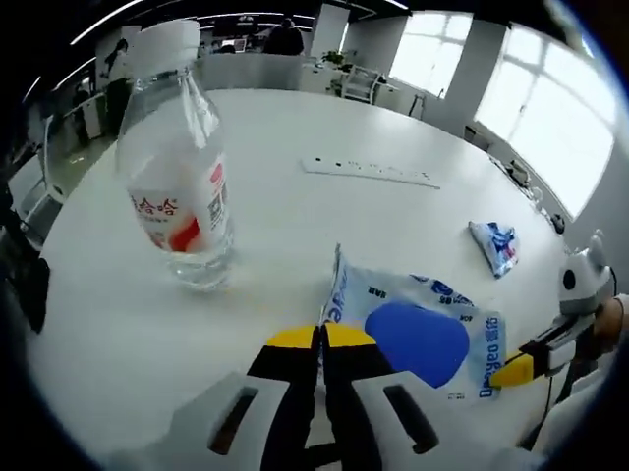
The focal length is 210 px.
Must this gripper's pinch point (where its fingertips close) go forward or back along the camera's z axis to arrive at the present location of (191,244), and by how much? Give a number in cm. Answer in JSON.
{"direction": "back", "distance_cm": 2.9}

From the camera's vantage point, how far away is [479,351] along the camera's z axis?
136 millimetres

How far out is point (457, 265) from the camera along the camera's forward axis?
234 millimetres

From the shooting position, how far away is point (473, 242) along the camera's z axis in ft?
0.908

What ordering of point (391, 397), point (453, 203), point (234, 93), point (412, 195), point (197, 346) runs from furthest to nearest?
point (234, 93) → point (453, 203) → point (412, 195) → point (197, 346) → point (391, 397)

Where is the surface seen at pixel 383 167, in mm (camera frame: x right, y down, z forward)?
(114, -121, 353)

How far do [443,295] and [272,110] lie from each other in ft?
1.740

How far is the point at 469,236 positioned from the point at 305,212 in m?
0.272

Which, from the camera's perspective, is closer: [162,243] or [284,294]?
[162,243]

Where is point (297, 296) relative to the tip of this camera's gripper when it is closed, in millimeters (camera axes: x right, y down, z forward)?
(-17, 2, 41)

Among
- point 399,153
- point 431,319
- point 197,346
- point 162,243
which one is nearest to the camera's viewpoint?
point 162,243

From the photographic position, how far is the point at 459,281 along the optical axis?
0.216 metres

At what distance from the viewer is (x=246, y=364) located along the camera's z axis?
0.394 ft

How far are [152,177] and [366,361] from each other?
115mm

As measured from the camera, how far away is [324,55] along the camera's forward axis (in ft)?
7.959

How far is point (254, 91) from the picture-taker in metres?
0.590

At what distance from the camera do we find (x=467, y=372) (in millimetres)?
127

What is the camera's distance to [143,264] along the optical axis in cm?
14.2

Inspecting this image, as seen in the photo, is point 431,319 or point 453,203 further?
point 453,203

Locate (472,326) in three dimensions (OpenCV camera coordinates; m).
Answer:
(0.153, 0.094, 0.154)

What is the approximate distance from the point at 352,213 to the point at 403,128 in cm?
56.0

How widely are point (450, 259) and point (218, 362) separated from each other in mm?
281

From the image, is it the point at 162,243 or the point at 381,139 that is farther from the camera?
the point at 381,139

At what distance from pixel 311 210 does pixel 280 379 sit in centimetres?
19.3

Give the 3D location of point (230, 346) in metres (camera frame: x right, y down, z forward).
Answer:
(-0.067, 0.083, 0.126)

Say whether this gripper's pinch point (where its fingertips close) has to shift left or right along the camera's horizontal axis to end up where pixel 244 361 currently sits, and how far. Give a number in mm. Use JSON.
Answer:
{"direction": "left", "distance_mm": 53}

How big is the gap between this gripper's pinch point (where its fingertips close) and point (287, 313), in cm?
4.1
